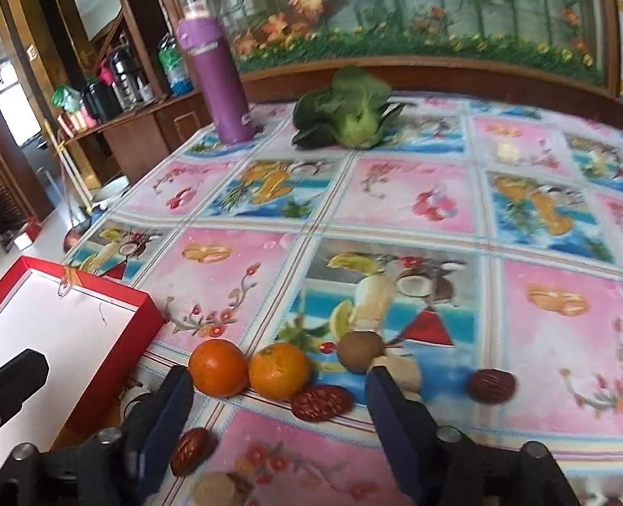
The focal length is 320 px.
Where along the depth axis is the spot at (x=104, y=434), counting from the camera?
[a] 4 centimetres
[b] 6 centimetres
[c] 2 centimetres
b
how far away is the spot at (x=267, y=323) from the camera in this shot
[a] 92 centimetres
[b] 44 centimetres
[c] 21 centimetres
[d] 10 centimetres
c
What's the distance from my viewpoint to the spot at (x=259, y=227)?
[a] 86 centimetres
[b] 50 centimetres
[c] 29 centimetres
[d] 17 centimetres
c
Estimate the real-world distance between the spot at (x=259, y=227) and the spot at (x=33, y=412).
[a] 101 centimetres
[b] 26 centimetres
[c] 200 centimetres
[d] 51 centimetres
b
From where this photo was taken, how far away is the spot at (x=33, y=412)?
[a] 16 centimetres
[b] 2 centimetres
[c] 4 centimetres
[d] 8 centimetres
a
How far into the scene is the spot at (x=435, y=285), counting from the camera?
[a] 10 centimetres
[b] 21 centimetres
b
Please tell me the depth of the spot at (x=281, y=146) as seen from the camera.
[a] 44 centimetres
[b] 21 centimetres
[c] 10 centimetres
[d] 5 centimetres
a
